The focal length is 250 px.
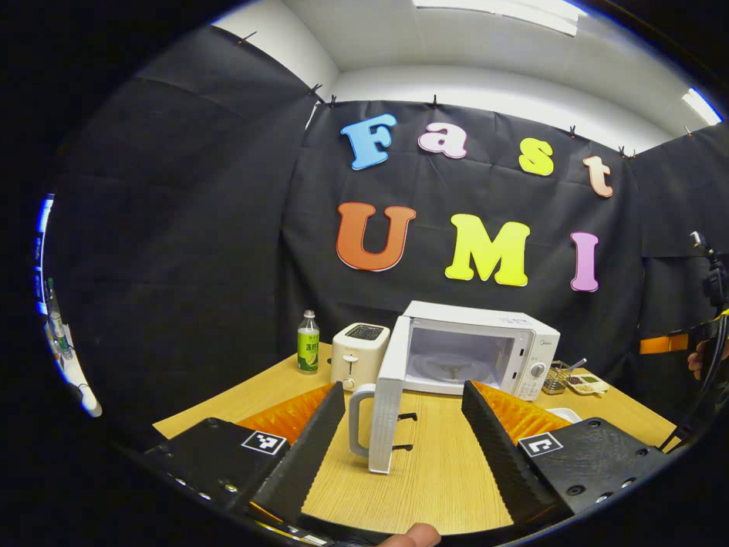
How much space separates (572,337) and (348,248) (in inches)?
40.12

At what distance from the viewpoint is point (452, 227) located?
88.9 cm

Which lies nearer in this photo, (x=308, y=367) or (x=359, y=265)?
(x=308, y=367)

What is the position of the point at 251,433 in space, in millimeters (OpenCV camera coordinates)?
(-50, 71, 72)

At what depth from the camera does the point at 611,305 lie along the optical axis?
2.145ft

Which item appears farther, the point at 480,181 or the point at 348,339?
the point at 480,181

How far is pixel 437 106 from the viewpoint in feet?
2.979

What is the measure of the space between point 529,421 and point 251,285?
950mm

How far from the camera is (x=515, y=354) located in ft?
1.574

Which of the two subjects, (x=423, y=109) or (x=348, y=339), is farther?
(x=423, y=109)

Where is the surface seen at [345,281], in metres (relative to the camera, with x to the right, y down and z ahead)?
(-0.076, 0.034, 0.953)

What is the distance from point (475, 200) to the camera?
34.44 inches

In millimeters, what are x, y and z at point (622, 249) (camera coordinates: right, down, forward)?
(1125, -133, 631)

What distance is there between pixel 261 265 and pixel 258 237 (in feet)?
0.394

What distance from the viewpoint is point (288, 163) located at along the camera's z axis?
0.920 meters

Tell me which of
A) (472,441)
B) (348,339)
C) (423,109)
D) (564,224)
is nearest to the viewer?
(472,441)

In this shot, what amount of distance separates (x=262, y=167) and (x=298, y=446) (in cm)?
100.0

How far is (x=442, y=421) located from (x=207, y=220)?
931 mm

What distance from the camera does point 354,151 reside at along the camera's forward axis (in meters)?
0.984

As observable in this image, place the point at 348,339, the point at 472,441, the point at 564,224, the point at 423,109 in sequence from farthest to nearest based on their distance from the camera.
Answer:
the point at 423,109
the point at 564,224
the point at 348,339
the point at 472,441

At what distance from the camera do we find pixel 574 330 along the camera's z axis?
713 mm

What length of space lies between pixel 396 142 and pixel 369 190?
0.298m

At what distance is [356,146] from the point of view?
0.983 m
